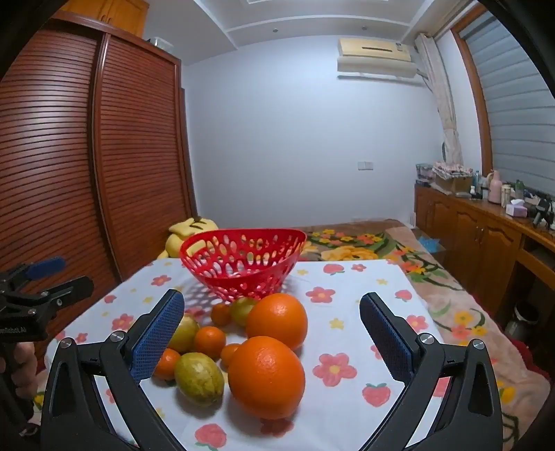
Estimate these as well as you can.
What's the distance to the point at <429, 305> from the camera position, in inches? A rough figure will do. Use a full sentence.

Relative to the camera, the point at <429, 305> sits at a depth of 23 inches.

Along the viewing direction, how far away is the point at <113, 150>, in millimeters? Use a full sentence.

The point at <113, 150> has a depth from the camera of 730 millimeters.

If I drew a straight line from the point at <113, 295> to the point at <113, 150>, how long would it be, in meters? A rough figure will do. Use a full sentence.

The direct distance between the point at <113, 295> and the point at <113, 150> works out to 0.72 meters.

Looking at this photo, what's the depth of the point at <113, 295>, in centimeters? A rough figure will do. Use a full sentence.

The point at <113, 295> has a depth from the camera of 39 centimeters.

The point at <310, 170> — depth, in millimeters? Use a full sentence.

Measured from the camera, the point at <310, 170> is 2085 millimeters away.

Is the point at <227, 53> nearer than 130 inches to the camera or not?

yes

